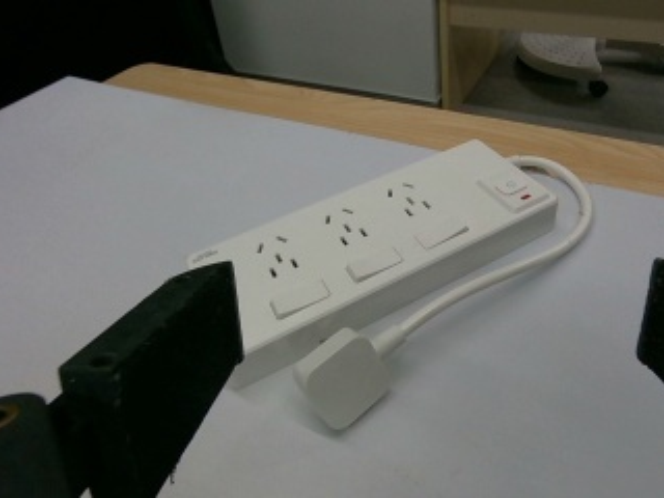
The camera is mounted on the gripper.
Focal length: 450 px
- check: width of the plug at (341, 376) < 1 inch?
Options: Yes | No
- No
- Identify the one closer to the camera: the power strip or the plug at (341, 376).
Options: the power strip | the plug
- the plug
